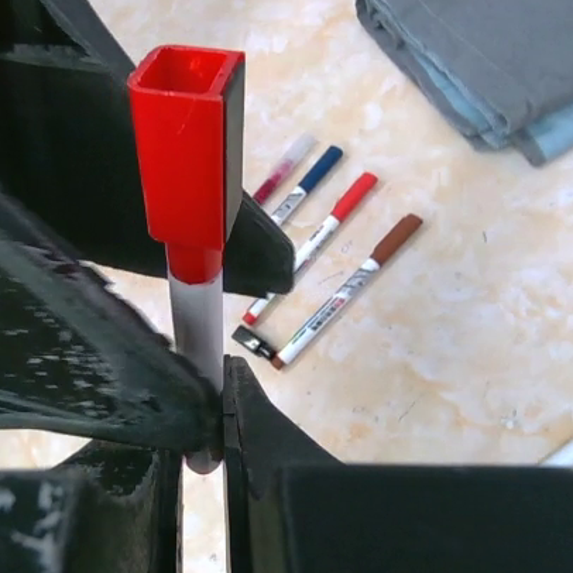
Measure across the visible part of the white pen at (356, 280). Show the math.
Actual size ~ 14.0 cm
Edges: (275, 367), (417, 216)
Apparent size = sqrt((417 - 275)**2 + (367 - 216)**2) = 207 px
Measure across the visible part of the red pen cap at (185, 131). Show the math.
Actual size ~ 3.4 cm
Edges: (185, 47), (185, 281)
Apparent size = 281 - 47 = 234 px
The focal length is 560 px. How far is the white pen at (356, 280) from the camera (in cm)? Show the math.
Depth = focal length * actual size / apparent size = 560 * 14.0 / 207 = 37.9 cm
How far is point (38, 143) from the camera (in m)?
0.12
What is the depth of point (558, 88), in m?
0.34
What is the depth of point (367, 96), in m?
0.44
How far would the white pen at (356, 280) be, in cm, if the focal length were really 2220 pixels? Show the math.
Depth = focal length * actual size / apparent size = 2220 * 14.0 / 207 = 150.1 cm
